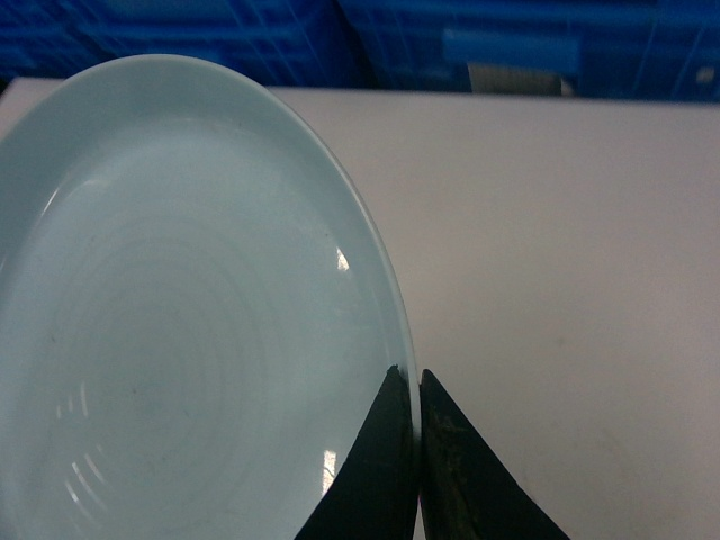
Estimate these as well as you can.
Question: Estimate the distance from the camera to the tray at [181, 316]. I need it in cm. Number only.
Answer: 12.7

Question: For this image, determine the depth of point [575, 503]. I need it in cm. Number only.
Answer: 22.6

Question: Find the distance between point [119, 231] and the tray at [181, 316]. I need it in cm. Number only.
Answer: 3.8

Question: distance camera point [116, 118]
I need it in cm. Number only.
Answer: 13.5

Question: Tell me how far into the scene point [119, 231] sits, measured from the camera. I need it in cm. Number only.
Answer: 14.0

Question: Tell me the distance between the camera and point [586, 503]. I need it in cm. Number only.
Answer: 22.4

